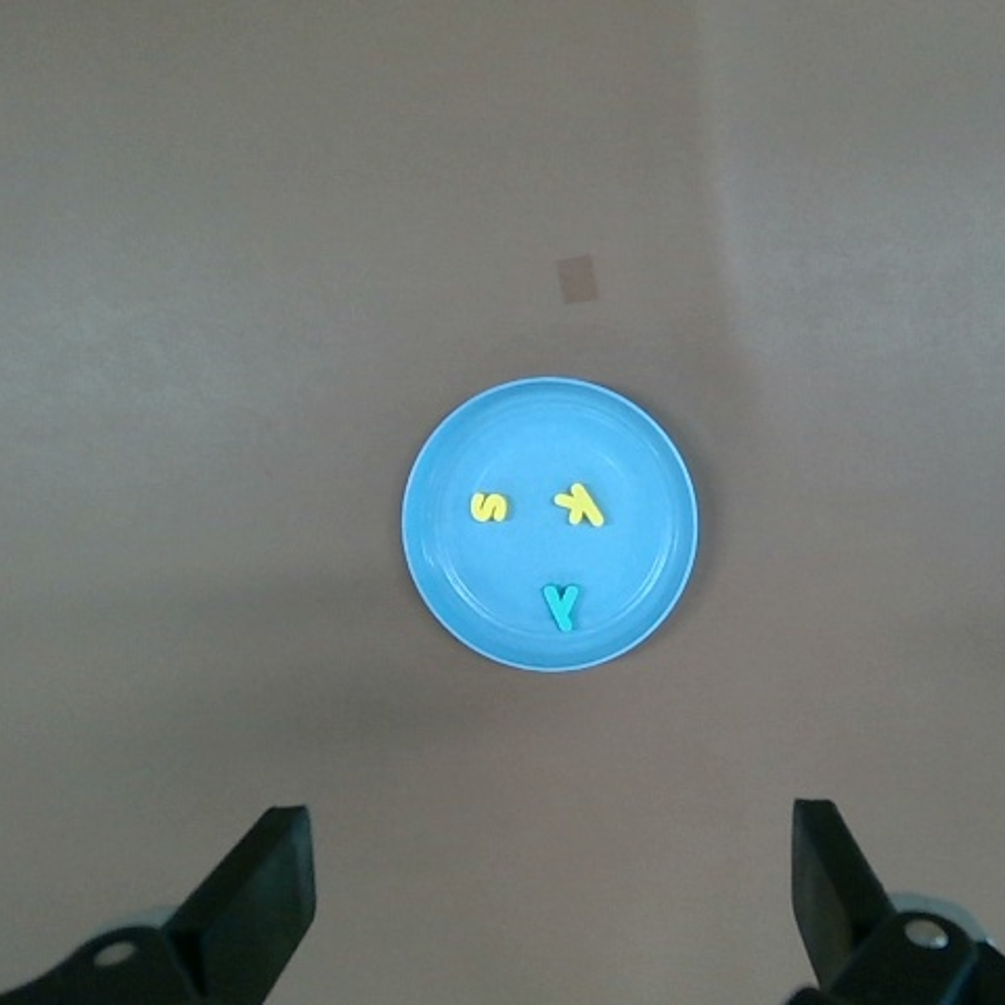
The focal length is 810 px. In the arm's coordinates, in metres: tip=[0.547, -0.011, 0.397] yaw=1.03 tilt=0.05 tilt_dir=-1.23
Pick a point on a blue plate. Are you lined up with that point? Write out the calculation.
Blue plate: pixel (547, 490)
Where the gripper would land: (610, 529)
Error right in the image: about -0.043 m
Error up in the image: about 0.028 m
Image right, in the arm's axes = (cos(yaw), sin(yaw)) = (cos(1.03), sin(1.03)) = (0.515, 0.857)
Image up, in the arm's axes = (-sin(yaw), cos(yaw)) = (-0.857, 0.515)
Move = error right * image right + error up * image up = -0.043 * (0.515, 0.857) + 0.028 * (-0.857, 0.515) = (-0.046, -0.022) m
New position = tip + move = (0.547, -0.011) + (-0.046, -0.022) = (0.501, -0.033) m
Distance to move = sqrt((-0.046)^2 + (-0.022)^2) = 0.051 m
Lined up (within 0.02 m)? 0.051 >= 0.02, so no
